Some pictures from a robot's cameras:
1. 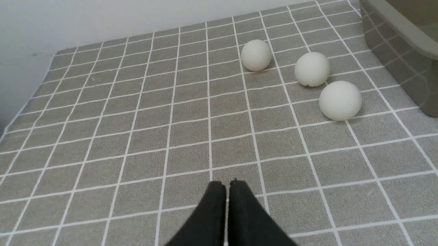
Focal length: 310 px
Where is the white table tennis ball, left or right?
Right.
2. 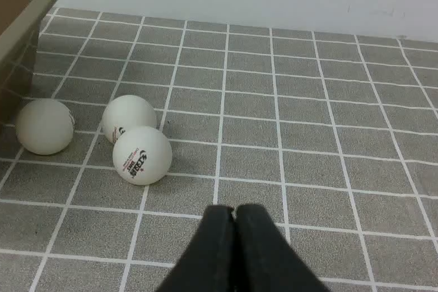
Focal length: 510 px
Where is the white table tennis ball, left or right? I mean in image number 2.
Left.
